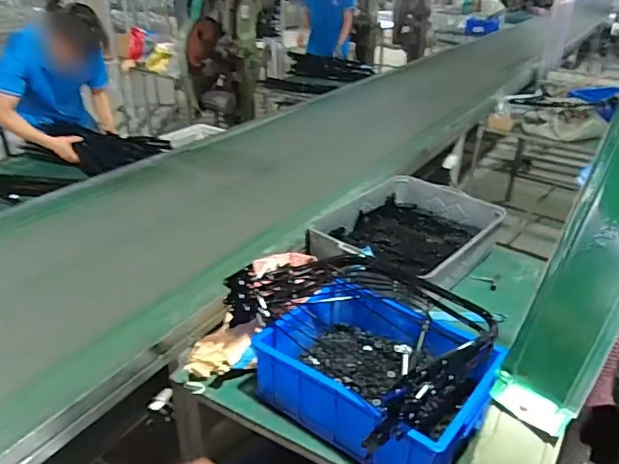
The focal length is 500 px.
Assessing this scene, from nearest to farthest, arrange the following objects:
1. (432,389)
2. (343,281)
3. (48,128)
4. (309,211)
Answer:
(432,389), (343,281), (309,211), (48,128)

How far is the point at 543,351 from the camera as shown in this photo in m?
0.546

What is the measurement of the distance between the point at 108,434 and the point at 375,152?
5.998 ft

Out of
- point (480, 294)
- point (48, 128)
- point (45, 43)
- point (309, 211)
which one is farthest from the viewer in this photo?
point (48, 128)

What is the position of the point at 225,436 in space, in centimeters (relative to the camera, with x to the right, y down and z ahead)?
(-32.8, 80.1, 196.6)

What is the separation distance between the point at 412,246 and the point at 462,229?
0.209 meters

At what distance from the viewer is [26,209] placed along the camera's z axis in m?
1.788

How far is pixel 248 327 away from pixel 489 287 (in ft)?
2.443

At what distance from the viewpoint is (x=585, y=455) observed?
0.642 metres

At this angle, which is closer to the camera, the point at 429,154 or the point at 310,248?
the point at 310,248

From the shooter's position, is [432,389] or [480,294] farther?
[480,294]

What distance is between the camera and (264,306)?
1066 mm

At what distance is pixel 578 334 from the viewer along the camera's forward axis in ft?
1.735

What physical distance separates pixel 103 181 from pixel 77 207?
0.190m

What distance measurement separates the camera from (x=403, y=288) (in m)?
1.142

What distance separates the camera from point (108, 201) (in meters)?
1.824

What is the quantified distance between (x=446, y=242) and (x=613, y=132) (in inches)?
45.88

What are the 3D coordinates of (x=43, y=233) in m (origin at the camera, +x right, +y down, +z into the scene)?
(-0.879, 0.004, 1.654)

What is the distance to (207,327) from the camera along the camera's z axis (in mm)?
1159

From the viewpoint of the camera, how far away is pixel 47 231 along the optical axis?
1.664m

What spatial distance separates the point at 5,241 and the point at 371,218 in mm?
1199

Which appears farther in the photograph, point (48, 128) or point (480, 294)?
point (48, 128)

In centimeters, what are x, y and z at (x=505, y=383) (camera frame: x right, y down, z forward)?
(22.2, 17.1, 56.6)
